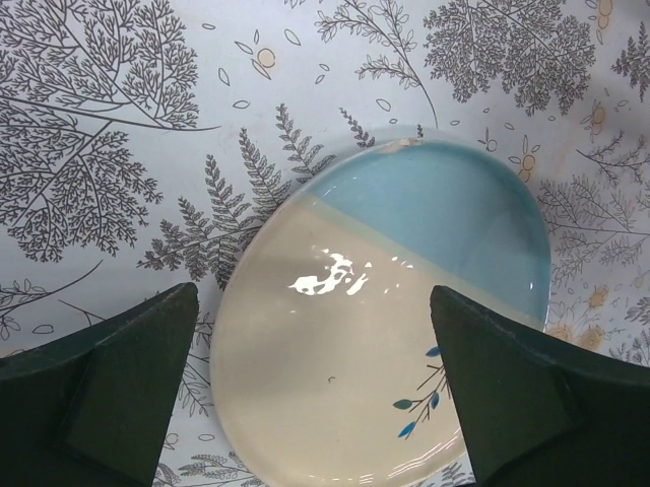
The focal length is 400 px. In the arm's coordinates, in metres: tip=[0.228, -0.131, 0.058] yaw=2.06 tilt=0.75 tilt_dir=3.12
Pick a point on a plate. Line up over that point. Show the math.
Plate: at (330, 390)
Going straight down, the gripper lands at: (282, 270)
Offset right in the picture ~ 0.027 m
Offset up in the picture ~ -0.071 m
Picture right, in the arm's axes = (cos(yaw), sin(yaw)) = (cos(2.06), sin(2.06)) = (-0.470, 0.883)
Picture up, in the arm's axes = (-sin(yaw), cos(yaw)) = (-0.883, -0.470)
Move = offset right * picture right + offset up * picture up = 0.027 * (-0.470, 0.883) + (-0.071) * (-0.883, -0.470) = (0.050, 0.057) m
New position = tip + move = (0.228, -0.131) + (0.050, 0.057) = (0.278, -0.074) m
Distance to move = sqrt(0.050**2 + 0.057**2) = 0.076 m
Lined up to begin with (within 0.02 m)? 0.076 >= 0.02, so no
